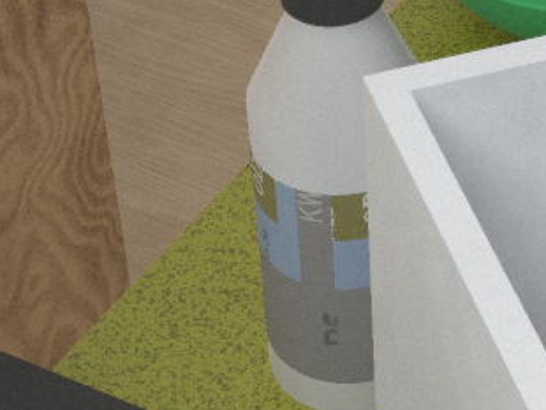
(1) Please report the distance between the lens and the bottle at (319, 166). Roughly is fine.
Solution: 0.60 metres
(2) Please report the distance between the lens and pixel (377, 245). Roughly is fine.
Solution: 0.55 metres
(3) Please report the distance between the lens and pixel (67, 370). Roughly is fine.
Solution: 0.69 metres
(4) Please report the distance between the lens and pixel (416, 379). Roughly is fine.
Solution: 0.54 metres
